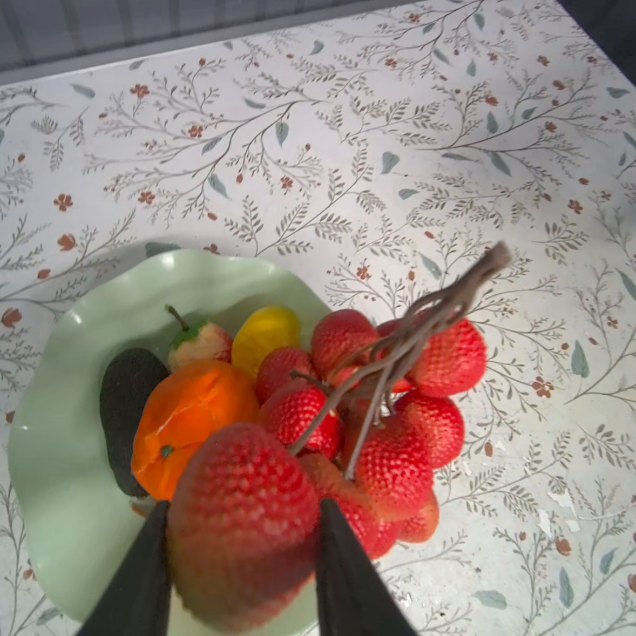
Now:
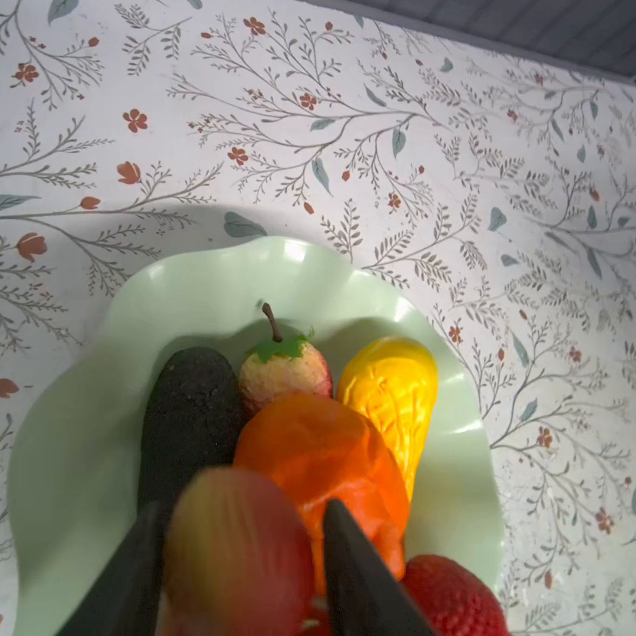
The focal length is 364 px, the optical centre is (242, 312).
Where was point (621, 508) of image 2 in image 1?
[560, 372]
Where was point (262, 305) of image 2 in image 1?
[167, 308]
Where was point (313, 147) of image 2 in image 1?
[207, 166]
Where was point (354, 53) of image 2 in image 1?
[228, 75]
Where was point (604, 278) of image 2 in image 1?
[514, 173]
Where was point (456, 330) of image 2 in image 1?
[363, 269]
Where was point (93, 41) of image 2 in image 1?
[21, 157]
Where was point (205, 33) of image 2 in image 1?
[102, 114]
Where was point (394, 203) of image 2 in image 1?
[287, 184]
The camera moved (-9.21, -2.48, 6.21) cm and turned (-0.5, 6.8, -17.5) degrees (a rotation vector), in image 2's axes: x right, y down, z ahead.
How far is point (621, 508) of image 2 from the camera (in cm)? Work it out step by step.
In image 1: (560, 372)
Lens distortion: small, but non-square pixels can throw off triangulation
Estimated depth ≈ 29.8 cm
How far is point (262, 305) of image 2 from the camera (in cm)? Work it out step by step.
In image 1: (167, 308)
Lens distortion: small
Without the rotation = (167, 308) rotated by (0.5, -6.8, 17.5) degrees = (127, 275)
Disparity in x = 127 − 262 = -135 px
Pixels from centre = 127 − 242 = -115 px
Depth = (focal length × move right − pixels from centre × move ahead) ÷ disparity = (364 × (-9.21) − (-115) × 6.21) ÷ (-135) = (-3352.44 − (-714.15)) ÷ (-135) = -2638.29 ÷ (-135) = 19.5 cm
